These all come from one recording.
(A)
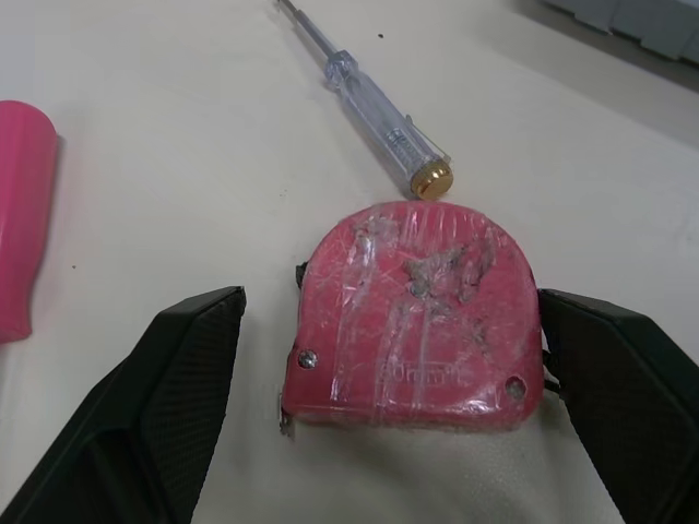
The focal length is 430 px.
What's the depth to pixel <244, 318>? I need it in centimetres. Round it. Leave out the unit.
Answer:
11
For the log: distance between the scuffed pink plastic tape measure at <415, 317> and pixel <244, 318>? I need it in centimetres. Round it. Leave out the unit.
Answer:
5
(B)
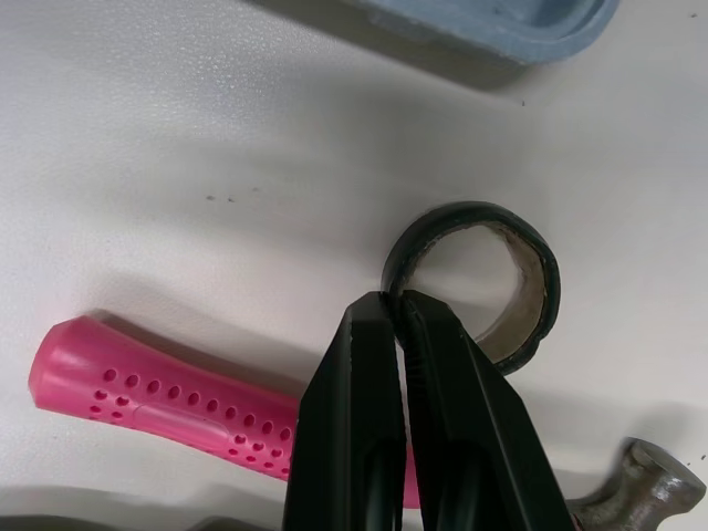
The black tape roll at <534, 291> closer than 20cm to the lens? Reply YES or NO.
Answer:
YES
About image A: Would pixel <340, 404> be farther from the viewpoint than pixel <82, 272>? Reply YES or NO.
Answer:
NO
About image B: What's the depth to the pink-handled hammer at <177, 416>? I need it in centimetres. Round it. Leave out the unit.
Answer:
10
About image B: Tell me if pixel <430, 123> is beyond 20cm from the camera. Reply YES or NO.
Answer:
NO
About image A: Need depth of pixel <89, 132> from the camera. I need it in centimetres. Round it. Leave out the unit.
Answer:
15
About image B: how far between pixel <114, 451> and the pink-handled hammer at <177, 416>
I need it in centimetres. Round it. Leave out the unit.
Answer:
3
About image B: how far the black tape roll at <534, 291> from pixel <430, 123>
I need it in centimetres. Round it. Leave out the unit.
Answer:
5
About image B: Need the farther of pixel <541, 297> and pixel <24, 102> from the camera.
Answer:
pixel <541, 297>
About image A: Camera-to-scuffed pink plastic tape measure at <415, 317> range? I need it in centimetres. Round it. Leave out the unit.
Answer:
9
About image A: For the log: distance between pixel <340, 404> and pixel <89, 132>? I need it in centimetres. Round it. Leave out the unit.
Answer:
14
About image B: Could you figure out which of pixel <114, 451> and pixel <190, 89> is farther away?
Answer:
pixel <114, 451>
